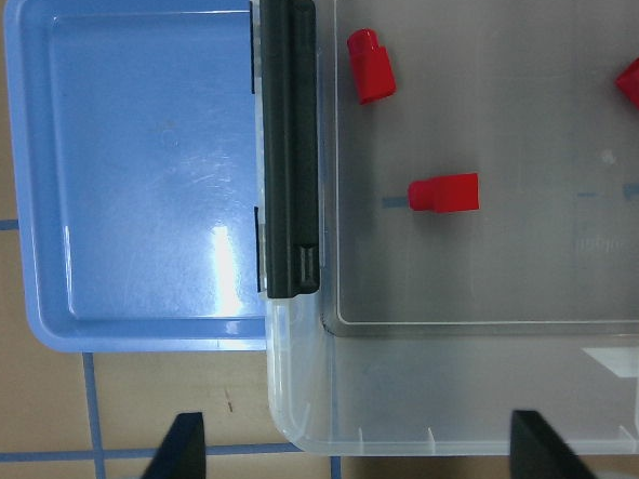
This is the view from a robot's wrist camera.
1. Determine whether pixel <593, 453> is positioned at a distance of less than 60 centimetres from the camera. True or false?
true
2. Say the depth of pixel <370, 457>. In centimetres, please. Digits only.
49.8
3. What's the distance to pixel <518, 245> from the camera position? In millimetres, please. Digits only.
468
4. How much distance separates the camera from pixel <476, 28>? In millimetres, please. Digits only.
446
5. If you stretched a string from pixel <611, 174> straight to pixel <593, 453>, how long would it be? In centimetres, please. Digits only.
25.6
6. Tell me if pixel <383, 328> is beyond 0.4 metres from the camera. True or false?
true
